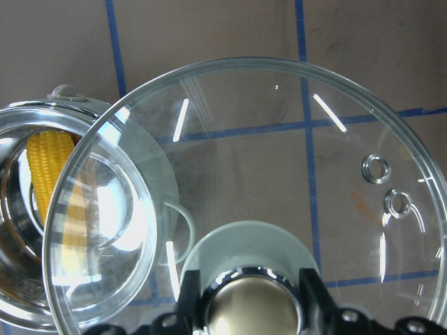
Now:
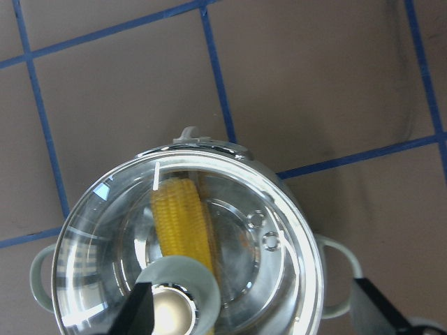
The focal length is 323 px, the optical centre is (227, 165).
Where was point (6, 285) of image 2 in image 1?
out of view
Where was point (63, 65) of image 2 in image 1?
out of view
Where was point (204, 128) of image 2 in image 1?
[97, 85]
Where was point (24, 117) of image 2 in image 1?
out of view
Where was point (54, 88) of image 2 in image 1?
out of view
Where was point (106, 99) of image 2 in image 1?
[2, 42]
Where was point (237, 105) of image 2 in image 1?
[130, 67]
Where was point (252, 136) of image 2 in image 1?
hidden
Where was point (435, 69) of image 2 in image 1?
[312, 61]
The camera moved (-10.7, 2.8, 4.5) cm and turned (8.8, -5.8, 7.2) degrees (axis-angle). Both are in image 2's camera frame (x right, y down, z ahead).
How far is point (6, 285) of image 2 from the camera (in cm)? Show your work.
Same point in image 1: out of view, so can't triangulate
Estimated depth ≈ 44.3 cm
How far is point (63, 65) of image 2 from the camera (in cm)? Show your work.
Same point in image 1: out of view, so can't triangulate
Estimated depth ≈ 42.6 cm
